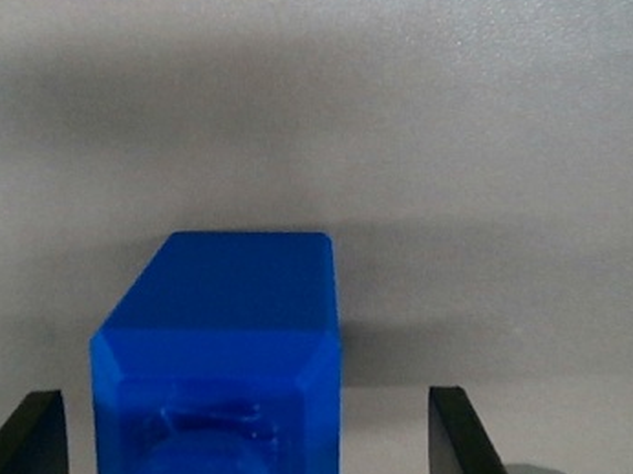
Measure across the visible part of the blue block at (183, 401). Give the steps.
Real size ≈ 4.5 cm
Edge pixels: (94, 401), (339, 401)
Size in pixels = 339 - 94 = 245 px
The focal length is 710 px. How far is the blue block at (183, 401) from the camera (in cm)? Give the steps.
Depth = focal length · real size / size in pixels = 710 · 4.5 / 245 = 13.0 cm
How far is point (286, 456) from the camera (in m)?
0.126
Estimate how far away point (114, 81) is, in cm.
18.6
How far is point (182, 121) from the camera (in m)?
0.187
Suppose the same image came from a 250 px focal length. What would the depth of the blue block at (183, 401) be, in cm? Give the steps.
Depth = focal length · real size / size in pixels = 250 · 4.5 / 245 = 4.6 cm
